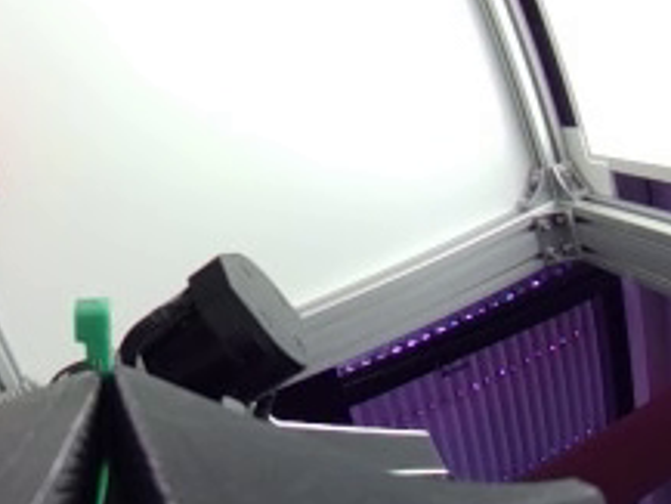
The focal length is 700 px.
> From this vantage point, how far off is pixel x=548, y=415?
2.99 m
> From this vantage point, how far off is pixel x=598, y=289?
2.84 m
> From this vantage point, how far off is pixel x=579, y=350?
2.96 m
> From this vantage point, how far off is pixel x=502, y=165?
0.90 m
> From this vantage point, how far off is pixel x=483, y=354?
2.82 m
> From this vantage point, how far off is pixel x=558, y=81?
0.95 m
